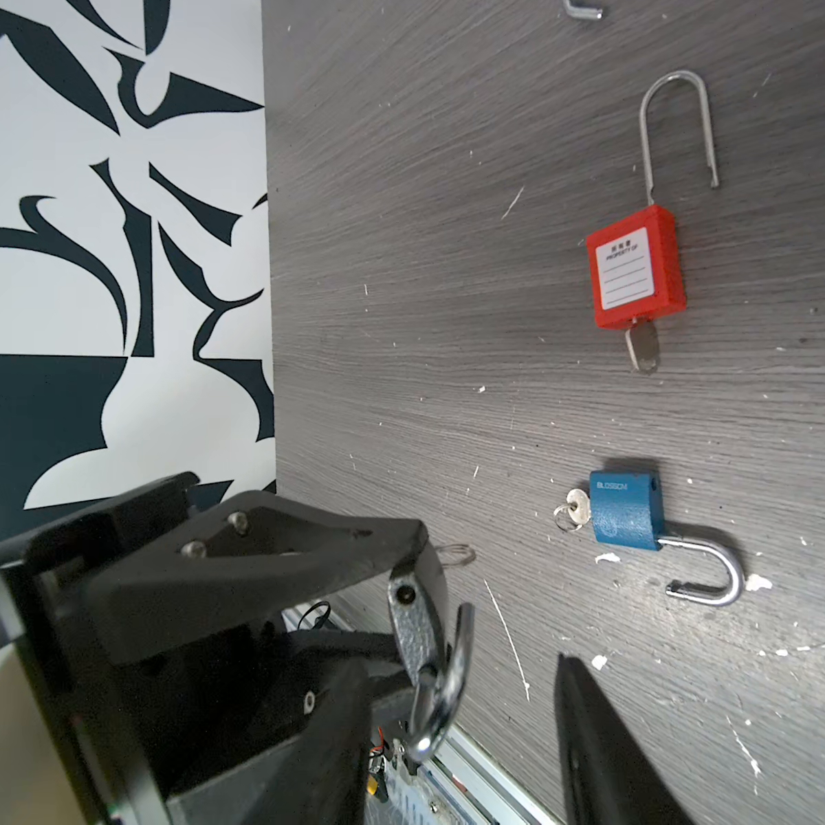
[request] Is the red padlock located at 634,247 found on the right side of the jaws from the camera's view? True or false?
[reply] true
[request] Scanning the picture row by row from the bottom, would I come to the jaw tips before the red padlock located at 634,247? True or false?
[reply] true
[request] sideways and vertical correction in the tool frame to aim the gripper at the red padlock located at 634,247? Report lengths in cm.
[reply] 8.4 cm to the right; 5.6 cm up
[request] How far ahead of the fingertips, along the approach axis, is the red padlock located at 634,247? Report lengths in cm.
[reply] around 16.9 cm
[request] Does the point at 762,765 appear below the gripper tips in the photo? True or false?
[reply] true
